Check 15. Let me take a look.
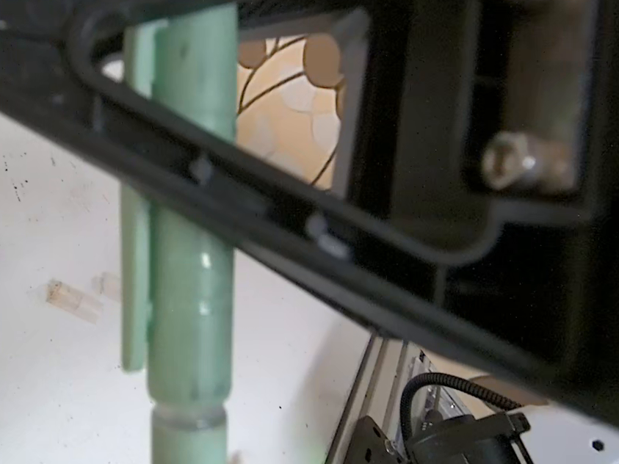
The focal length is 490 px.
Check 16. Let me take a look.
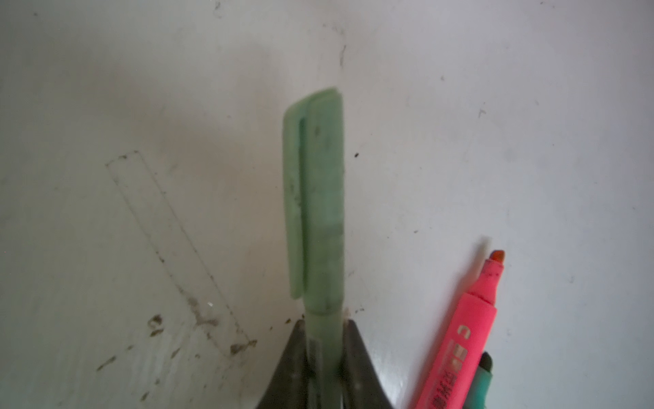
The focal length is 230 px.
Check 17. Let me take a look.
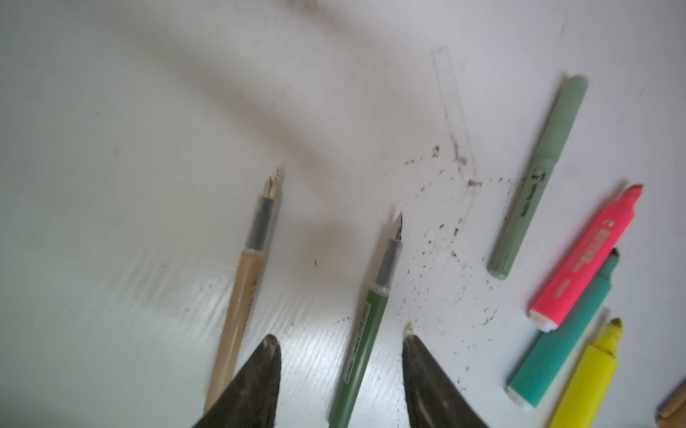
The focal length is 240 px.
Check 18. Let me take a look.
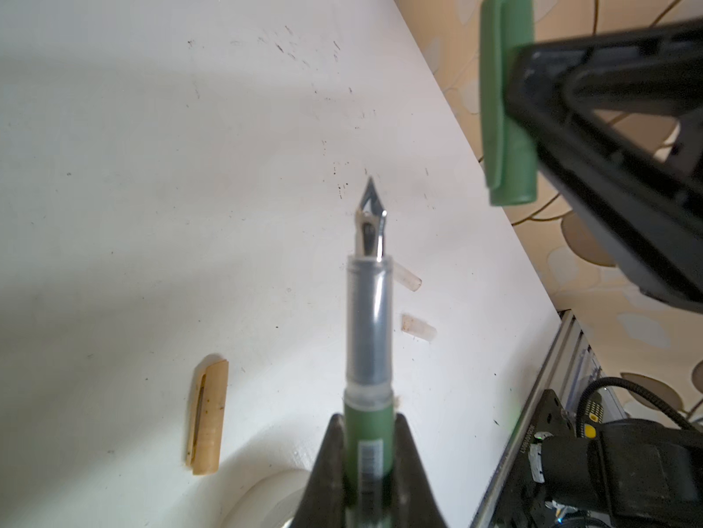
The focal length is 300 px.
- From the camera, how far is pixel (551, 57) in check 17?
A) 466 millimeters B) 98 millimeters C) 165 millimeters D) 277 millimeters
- C) 165 millimeters
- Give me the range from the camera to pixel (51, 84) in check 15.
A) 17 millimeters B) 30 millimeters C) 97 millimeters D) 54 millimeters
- D) 54 millimeters
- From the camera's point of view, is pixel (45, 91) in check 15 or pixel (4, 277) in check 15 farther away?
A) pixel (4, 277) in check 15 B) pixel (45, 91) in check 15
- A) pixel (4, 277) in check 15
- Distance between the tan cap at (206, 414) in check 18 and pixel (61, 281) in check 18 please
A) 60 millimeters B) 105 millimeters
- B) 105 millimeters
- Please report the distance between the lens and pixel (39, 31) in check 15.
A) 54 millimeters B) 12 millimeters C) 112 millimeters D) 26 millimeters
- A) 54 millimeters
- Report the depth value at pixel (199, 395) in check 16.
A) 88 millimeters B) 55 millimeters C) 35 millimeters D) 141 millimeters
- A) 88 millimeters
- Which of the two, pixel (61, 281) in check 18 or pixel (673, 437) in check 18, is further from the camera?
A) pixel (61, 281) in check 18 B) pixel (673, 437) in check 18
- B) pixel (673, 437) in check 18
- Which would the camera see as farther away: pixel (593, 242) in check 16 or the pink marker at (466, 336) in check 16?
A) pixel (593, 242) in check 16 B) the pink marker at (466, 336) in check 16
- A) pixel (593, 242) in check 16
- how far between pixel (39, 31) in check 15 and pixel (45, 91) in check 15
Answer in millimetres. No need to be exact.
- 7 millimeters
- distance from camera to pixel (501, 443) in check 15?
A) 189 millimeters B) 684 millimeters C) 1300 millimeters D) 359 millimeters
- D) 359 millimeters
